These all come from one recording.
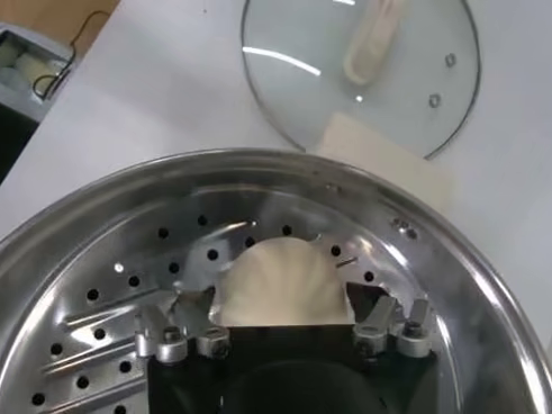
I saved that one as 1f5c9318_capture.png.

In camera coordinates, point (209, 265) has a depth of 23.8 centimeters.
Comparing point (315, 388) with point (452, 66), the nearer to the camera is point (315, 388).
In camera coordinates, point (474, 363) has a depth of 20.6 centimeters.
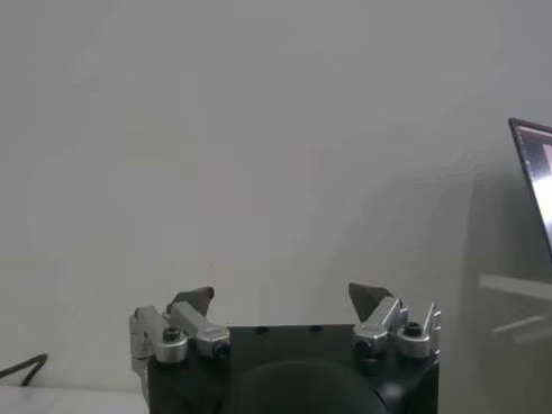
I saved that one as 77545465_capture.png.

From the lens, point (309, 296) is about 55.3 centimeters away.
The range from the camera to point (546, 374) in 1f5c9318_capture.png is 17.6 centimeters.
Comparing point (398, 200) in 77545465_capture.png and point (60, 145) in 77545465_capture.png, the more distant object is point (398, 200) in 77545465_capture.png.
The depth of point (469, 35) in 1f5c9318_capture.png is 45.5 centimeters.
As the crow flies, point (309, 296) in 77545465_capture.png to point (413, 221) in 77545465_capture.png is 20.5 centimeters.
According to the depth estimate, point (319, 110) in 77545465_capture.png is 57.6 centimeters from the camera.
